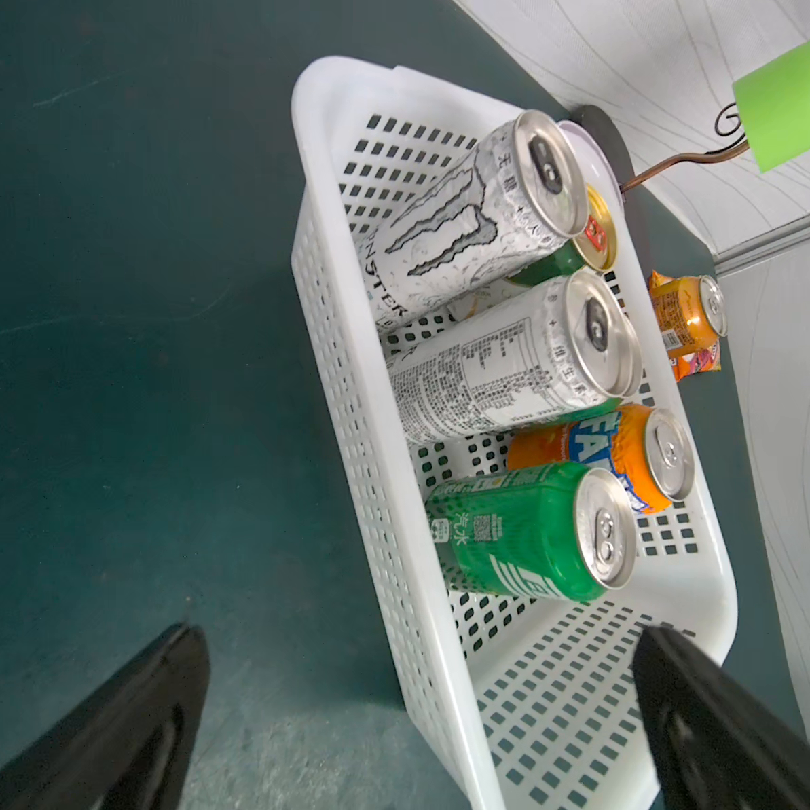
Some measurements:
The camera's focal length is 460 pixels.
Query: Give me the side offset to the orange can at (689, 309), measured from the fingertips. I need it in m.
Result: From here, 0.226 meters right.
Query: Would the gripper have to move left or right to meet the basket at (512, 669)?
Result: right
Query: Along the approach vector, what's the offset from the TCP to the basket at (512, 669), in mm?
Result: Looks like 123 millimeters.
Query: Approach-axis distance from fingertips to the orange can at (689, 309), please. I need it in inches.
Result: Roughly 12.3 inches.
